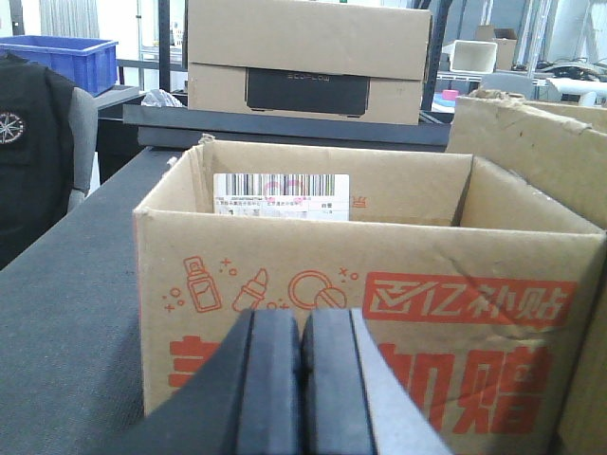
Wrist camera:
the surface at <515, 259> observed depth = 0.209 m.
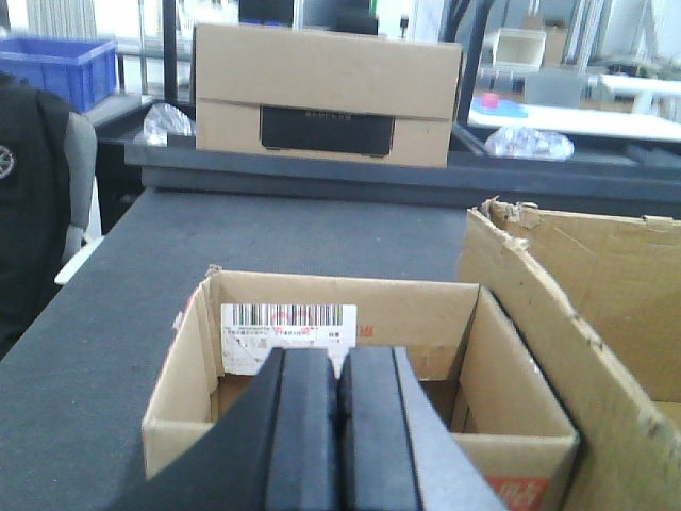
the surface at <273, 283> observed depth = 0.353 m.
